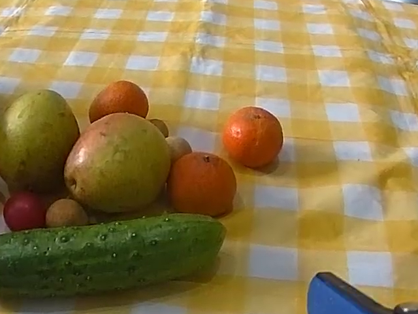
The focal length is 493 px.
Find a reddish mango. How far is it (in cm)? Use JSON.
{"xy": [117, 163], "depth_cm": 29.2}
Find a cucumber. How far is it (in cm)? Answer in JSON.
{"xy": [87, 255], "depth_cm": 25.9}
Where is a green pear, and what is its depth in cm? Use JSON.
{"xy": [35, 140], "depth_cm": 30.7}
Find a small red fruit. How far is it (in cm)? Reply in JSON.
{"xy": [23, 211], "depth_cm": 30.4}
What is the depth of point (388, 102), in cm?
42.0
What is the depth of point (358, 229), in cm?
30.6
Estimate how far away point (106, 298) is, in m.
0.275
